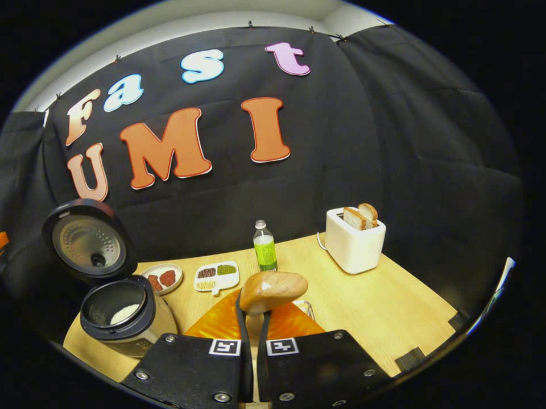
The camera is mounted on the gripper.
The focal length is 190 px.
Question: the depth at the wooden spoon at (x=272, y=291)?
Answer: roughly 3.4 inches

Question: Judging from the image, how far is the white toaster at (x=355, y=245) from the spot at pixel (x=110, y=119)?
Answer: roughly 44.4 inches

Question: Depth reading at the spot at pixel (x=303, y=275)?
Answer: roughly 20.7 inches

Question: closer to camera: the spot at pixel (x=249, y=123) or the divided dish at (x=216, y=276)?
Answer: the divided dish at (x=216, y=276)

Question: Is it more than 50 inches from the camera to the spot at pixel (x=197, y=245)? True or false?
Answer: false

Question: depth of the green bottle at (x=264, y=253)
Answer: roughly 20.0 inches

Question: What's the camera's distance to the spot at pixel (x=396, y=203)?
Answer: roughly 28.4 inches

